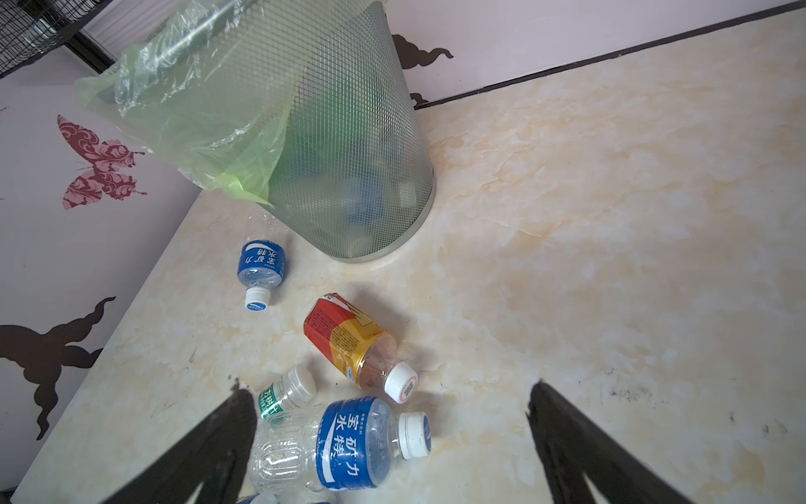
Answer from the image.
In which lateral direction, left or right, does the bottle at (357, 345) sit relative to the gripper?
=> The answer is left.
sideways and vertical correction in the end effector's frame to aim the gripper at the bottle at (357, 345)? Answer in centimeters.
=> The in-plane displacement from the gripper axis to the bottle at (357, 345) amounts to 3.1 cm left and 12.0 cm down.
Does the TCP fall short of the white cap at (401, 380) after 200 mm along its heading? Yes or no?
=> No.
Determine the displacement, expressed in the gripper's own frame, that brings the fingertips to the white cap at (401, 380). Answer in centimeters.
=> Go 1.1 cm right, 13.3 cm down and 11.1 cm forward.
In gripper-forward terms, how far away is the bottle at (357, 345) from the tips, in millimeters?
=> Estimated 139 mm.
